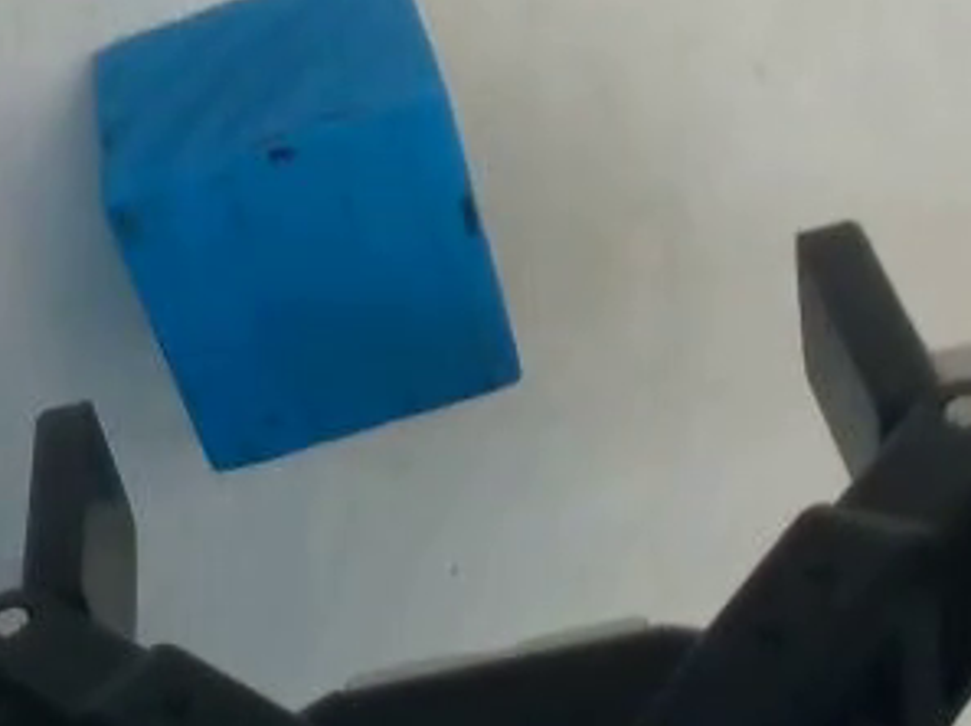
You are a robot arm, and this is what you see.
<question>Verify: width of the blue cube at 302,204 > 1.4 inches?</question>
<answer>Yes.</answer>
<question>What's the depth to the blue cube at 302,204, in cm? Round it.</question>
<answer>27</answer>
